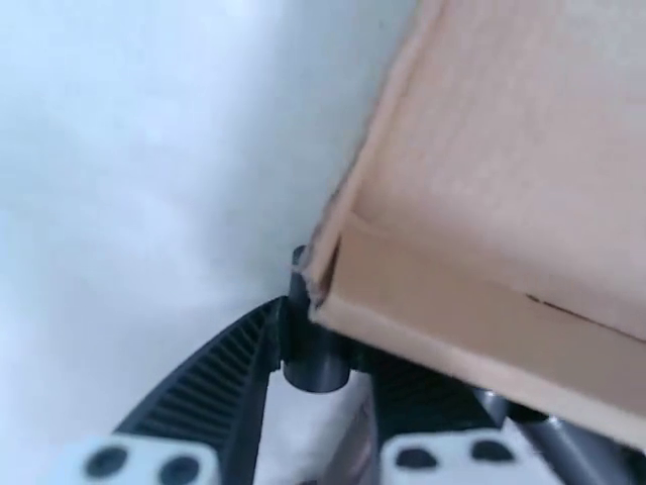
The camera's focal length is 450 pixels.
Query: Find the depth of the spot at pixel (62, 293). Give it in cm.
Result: Depth: 12.8 cm.
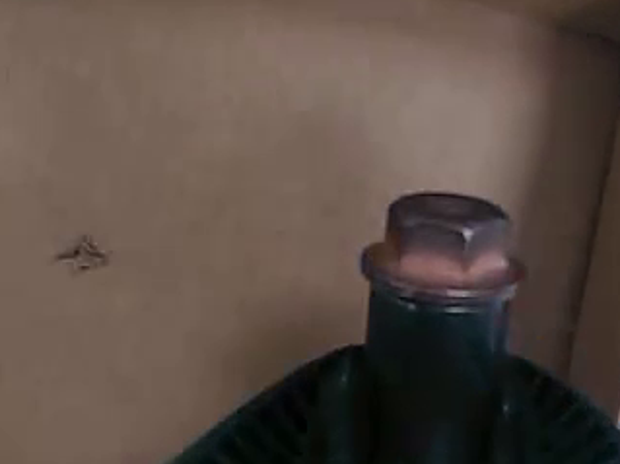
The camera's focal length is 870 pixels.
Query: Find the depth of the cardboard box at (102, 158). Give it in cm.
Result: Depth: 17.6 cm.
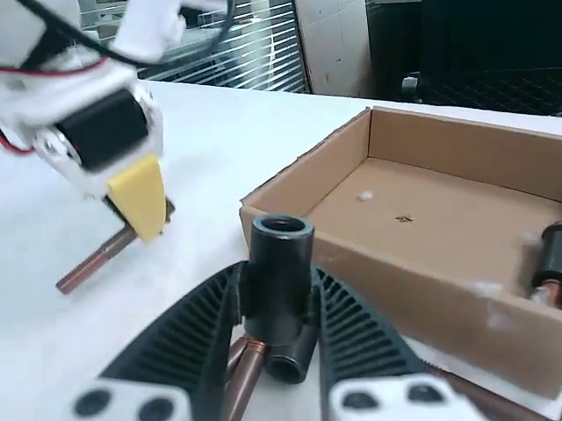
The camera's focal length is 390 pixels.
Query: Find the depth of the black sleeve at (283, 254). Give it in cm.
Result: Depth: 11.3 cm.
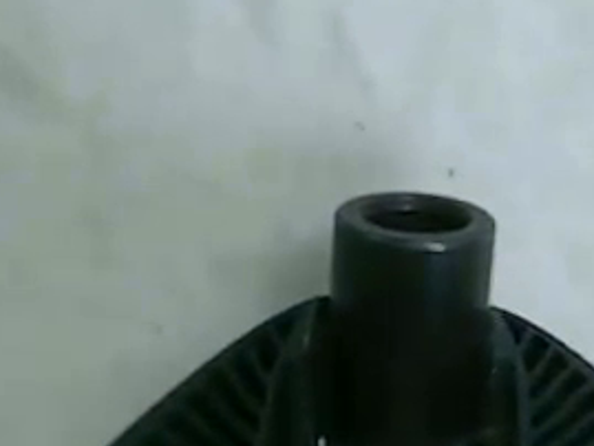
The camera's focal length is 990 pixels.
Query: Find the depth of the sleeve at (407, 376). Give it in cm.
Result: Depth: 11.4 cm.
